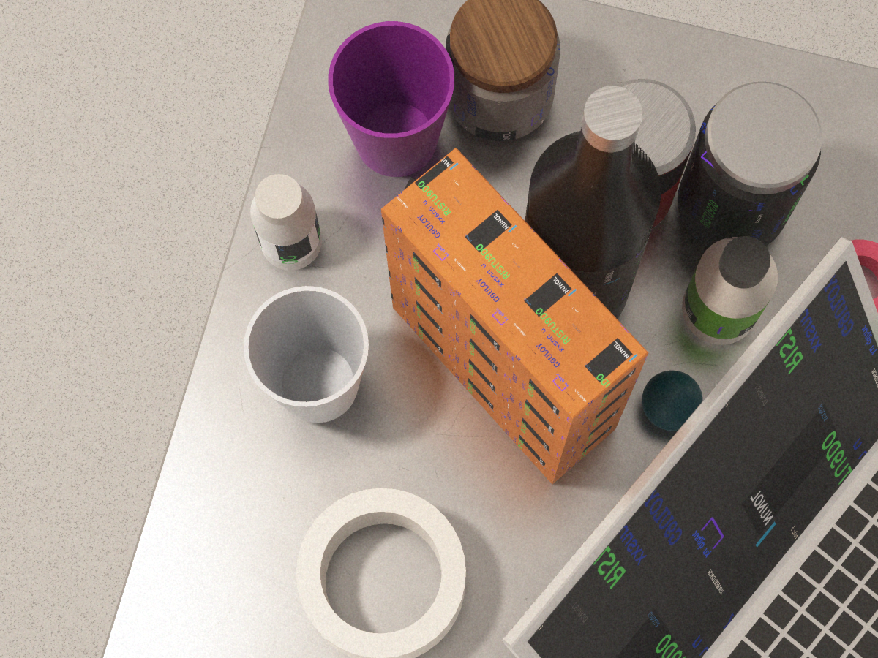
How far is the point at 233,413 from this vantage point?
1140 millimetres

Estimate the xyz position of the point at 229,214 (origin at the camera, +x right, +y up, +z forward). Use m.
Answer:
(-0.247, 0.135, 2.011)

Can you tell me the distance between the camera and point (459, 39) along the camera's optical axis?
110.9 cm

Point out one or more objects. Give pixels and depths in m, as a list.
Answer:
- jar [750,164]: 1.047 m
- bottle [285,223]: 1.093 m

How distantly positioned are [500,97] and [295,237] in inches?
6.41

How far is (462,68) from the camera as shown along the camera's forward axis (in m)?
1.10

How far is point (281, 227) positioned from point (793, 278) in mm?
351

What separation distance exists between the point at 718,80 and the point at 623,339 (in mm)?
330

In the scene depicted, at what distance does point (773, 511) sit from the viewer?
105.7 centimetres

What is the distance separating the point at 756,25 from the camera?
6.796ft

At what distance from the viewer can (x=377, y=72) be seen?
1.15m

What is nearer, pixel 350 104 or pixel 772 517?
pixel 772 517

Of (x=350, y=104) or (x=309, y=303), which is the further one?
(x=350, y=104)

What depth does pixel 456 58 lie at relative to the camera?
1.11 meters

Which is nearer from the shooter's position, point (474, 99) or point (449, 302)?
point (449, 302)

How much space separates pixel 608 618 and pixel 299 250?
1.073 ft

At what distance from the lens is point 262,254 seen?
1.17 m

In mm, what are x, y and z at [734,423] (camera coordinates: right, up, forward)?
(170, -55, 983)
